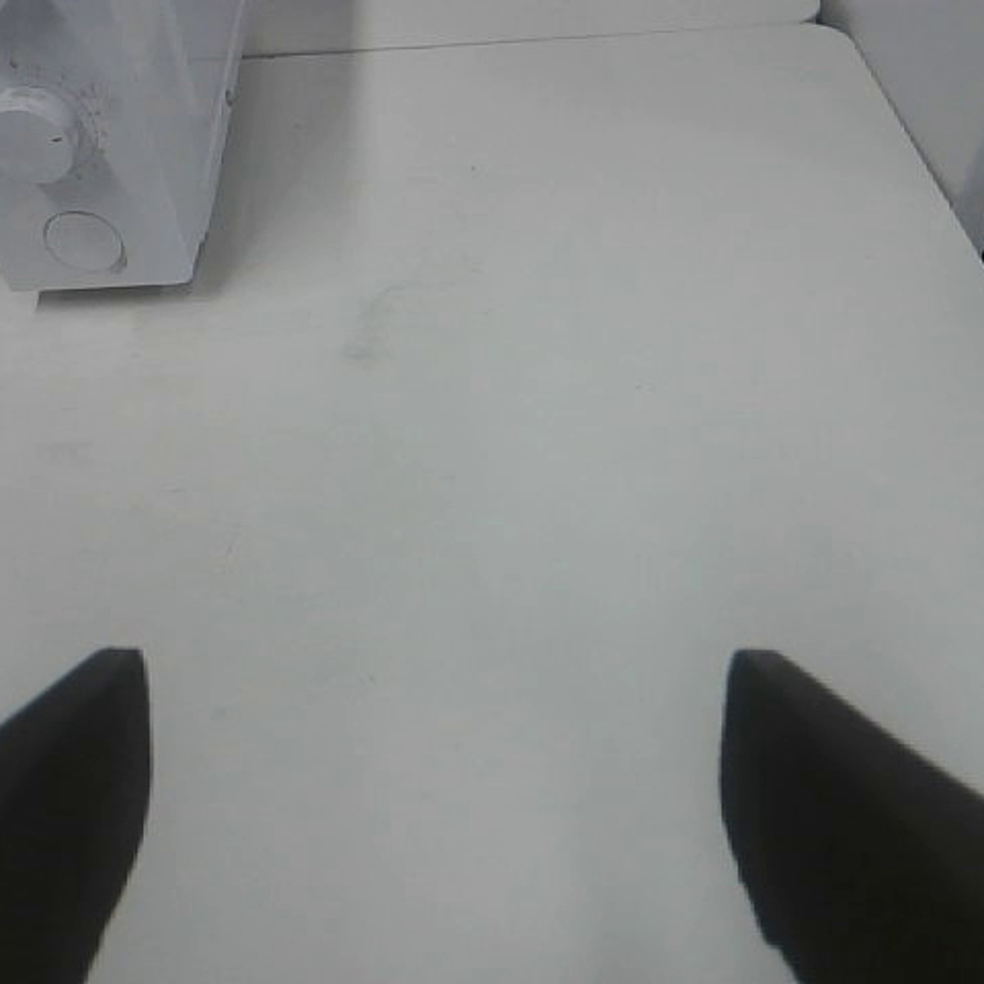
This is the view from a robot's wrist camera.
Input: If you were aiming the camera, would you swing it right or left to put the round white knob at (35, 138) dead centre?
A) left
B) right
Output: A
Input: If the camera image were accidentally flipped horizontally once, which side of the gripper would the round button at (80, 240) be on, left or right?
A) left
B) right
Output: B
